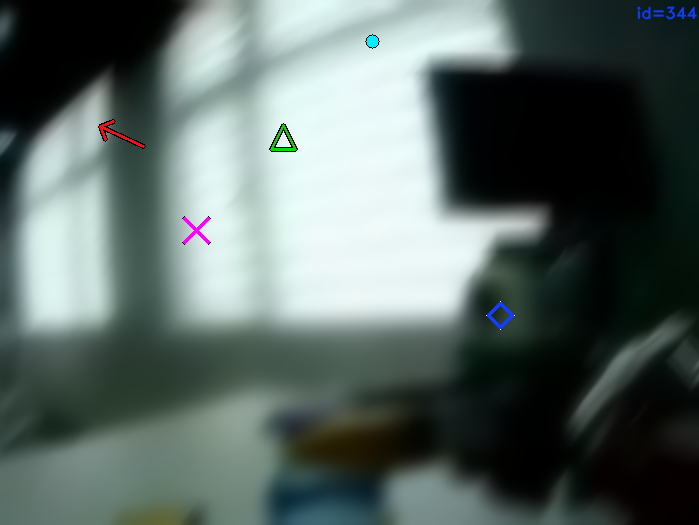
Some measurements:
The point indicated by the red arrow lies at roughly 2.57 m from the camera.
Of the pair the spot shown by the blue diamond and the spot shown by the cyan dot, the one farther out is the spot shown by the cyan dot.
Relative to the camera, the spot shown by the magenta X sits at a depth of 2.09 m.
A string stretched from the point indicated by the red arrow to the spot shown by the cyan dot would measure 1.95 m.
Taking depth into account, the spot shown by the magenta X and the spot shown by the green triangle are 0.64 m apart.
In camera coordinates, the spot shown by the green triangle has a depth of 1.85 m.
